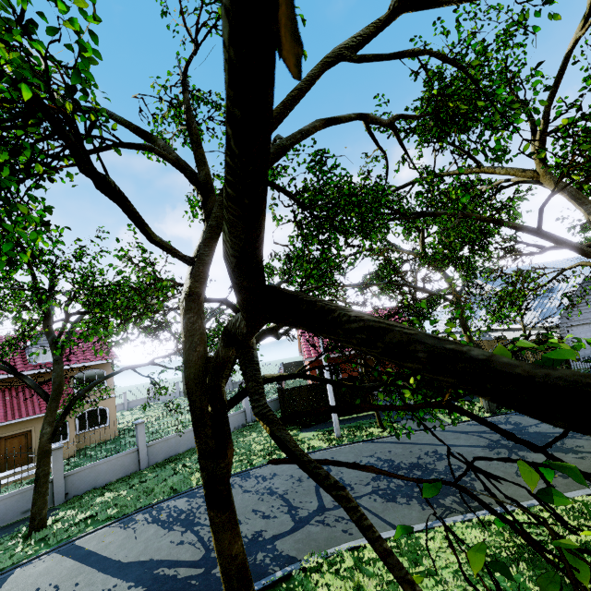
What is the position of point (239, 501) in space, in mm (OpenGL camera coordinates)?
(-2103, -7770, -11125)

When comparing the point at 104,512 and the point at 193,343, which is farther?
the point at 104,512

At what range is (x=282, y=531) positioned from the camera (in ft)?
29.5

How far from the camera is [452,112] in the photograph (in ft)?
31.1

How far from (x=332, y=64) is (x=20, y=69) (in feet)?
12.5

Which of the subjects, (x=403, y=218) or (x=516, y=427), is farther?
(x=516, y=427)

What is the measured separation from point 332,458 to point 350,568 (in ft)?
21.8

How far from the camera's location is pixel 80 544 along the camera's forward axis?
33.3 ft

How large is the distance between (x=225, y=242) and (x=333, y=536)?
401 inches

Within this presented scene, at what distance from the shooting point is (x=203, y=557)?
27.6 feet

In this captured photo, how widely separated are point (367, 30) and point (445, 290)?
5.10 metres

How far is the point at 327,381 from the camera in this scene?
4305 millimetres

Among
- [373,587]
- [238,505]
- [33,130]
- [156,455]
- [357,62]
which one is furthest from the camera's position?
[156,455]

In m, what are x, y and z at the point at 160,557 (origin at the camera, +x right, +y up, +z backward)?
(-4.00, -7.73, -8.73)

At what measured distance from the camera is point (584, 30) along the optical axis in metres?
8.18

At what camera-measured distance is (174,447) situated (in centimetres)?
1770

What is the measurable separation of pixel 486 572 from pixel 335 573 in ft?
10.8

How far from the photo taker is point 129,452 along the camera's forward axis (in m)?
16.0

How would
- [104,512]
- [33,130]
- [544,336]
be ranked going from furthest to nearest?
[544,336]
[104,512]
[33,130]

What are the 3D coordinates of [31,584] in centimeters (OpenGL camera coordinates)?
(-760, -832, -852)

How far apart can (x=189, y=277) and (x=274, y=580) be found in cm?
759

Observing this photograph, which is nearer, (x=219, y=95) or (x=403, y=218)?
(x=219, y=95)

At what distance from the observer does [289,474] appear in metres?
12.7
